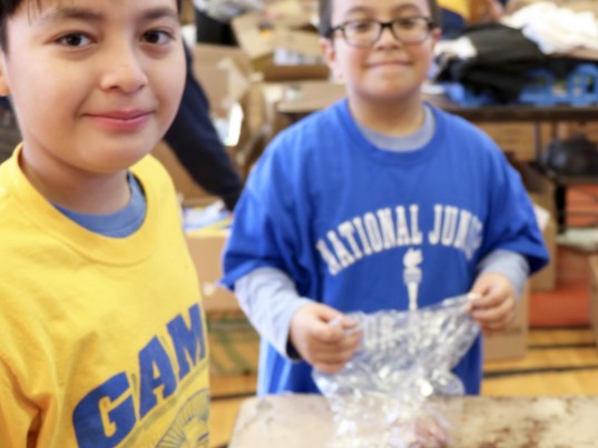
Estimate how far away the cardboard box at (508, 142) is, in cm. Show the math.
Edges: (476, 126), (537, 126)
Physical span ≈ 35.9 cm
Span in pixels = 537 − 476 = 61 px
Focal length ≈ 990 px
Depth = focal length × physical span ÷ span in pixels = 990 × 35.9 ÷ 61 = 582.6 cm
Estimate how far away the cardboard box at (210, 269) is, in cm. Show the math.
Edges: (208, 227), (217, 312)
Physical span ≈ 32.4 cm
Span in pixels = √((217 − 208)² + (312 − 227)²) = 85 px
Depth = focal length × physical span ÷ span in pixels = 990 × 32.4 ÷ 85 = 377.4 cm
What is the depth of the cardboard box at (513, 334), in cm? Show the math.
Edges: (528, 288), (485, 366)
Physical span ≈ 37.0 cm
Span in pixels = √((528 − 485)² + (366 − 288)²) = 89 px
Depth = focal length × physical span ÷ span in pixels = 990 × 37.0 ÷ 89 = 411.6 cm
